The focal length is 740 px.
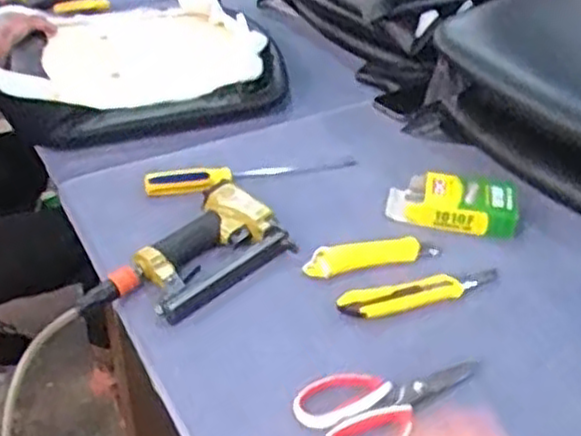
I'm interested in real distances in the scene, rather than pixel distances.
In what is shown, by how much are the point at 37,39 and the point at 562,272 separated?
1.014 metres

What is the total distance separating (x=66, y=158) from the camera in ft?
3.763

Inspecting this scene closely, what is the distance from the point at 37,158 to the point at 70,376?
2.346 ft

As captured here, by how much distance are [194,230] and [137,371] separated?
68.9 centimetres

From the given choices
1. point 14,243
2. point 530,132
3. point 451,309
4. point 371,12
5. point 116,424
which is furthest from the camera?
point 116,424

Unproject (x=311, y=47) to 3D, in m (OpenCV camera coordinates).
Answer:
(0.040, -0.327, 1.431)

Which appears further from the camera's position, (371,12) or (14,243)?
(371,12)

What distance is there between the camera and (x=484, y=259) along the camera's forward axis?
2.937ft

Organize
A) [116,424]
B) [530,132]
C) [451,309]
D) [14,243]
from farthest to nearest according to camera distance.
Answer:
[116,424]
[14,243]
[530,132]
[451,309]

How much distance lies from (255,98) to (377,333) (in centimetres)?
54.3

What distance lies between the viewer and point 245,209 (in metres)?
0.923

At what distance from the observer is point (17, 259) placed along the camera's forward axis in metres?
1.111

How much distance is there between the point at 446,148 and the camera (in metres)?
1.177

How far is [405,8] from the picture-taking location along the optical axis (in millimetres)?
1263

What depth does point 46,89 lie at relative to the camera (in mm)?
1192

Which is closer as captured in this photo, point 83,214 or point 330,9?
point 83,214

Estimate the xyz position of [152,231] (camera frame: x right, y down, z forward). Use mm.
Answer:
(-195, 19, 1043)

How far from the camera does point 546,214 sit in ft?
3.241

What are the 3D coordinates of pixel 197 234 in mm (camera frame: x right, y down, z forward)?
(-112, 20, 894)

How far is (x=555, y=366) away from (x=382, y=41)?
0.720 m

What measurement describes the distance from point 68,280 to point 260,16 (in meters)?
0.854

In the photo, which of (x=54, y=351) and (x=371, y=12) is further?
(x=54, y=351)

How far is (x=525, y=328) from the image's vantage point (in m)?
0.806
